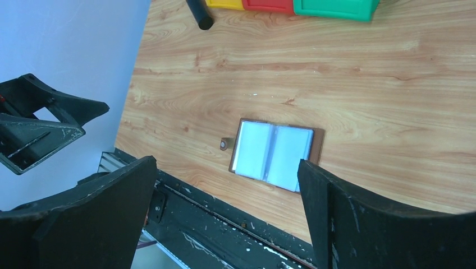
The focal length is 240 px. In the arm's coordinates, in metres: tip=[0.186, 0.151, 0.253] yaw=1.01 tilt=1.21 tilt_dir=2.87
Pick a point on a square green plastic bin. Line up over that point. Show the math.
Square green plastic bin: pixel (352, 10)
Going straight down, the gripper lands at: (340, 176)
Error right in the image ~ 0.050 m
Error up in the image ~ 0.219 m
Image right, in the arm's axes = (cos(yaw), sin(yaw)) = (cos(1.01), sin(1.01)) = (0.532, 0.847)
Image up, in the arm's axes = (-sin(yaw), cos(yaw)) = (-0.847, 0.532)
Move = error right * image right + error up * image up = 0.050 * (0.532, 0.847) + 0.219 * (-0.847, 0.532) = (-0.159, 0.159) m
Target = tip + move = (0.186, 0.151) + (-0.159, 0.159) = (0.027, 0.310) m
Distance to move = sqrt((-0.159)**2 + 0.159**2) = 0.225 m
Lined up before moving (within 0.02 m)? 0.225 >= 0.02, so no
